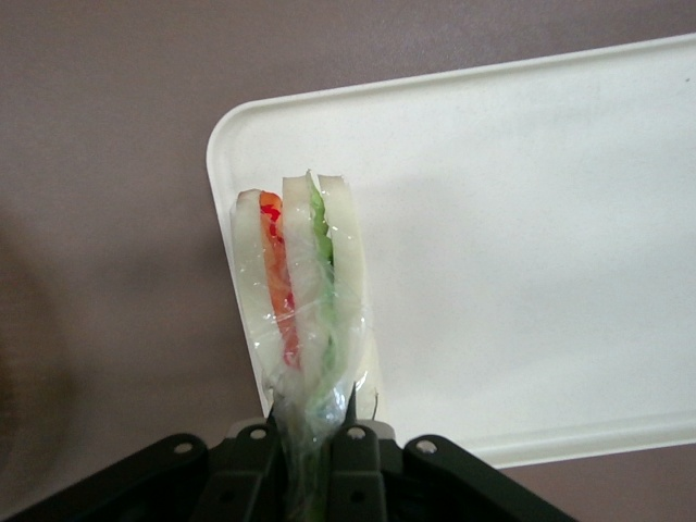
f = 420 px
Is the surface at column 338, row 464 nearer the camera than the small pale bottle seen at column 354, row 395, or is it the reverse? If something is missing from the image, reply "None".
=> None
Any tray in view? Return a boolean.
=> true
